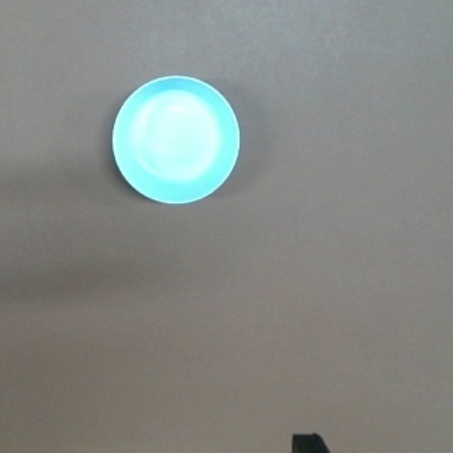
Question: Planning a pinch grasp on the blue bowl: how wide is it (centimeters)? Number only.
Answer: 12.5

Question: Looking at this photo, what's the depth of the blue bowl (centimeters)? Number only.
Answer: 56.8

